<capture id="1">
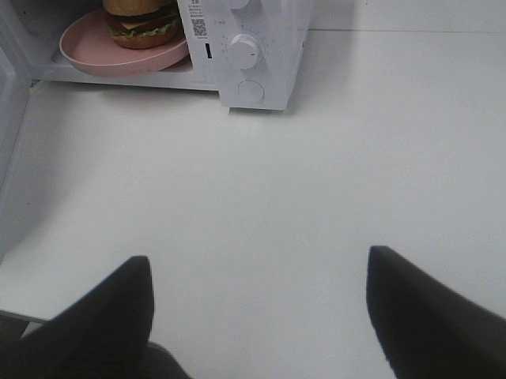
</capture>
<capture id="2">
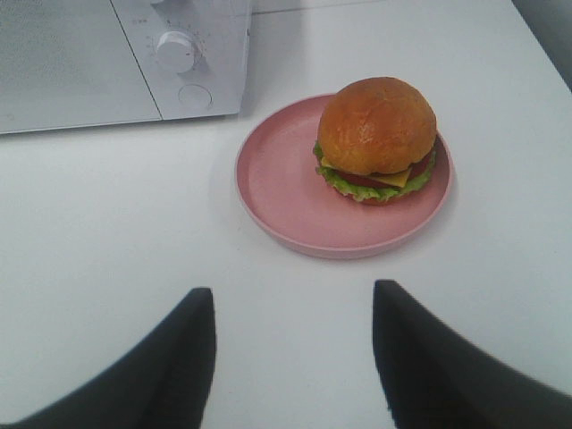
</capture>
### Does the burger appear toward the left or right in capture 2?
right

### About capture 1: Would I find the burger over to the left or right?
left

